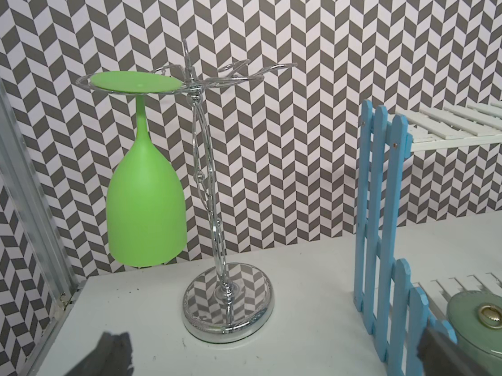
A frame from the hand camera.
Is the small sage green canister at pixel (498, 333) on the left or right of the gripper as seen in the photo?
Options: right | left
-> right
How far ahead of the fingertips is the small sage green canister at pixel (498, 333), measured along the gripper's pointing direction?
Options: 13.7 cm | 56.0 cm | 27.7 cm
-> 13.7 cm
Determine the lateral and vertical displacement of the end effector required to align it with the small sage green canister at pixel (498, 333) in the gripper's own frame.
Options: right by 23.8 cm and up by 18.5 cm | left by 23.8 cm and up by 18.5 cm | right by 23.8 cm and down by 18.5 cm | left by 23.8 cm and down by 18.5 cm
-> right by 23.8 cm and down by 18.5 cm
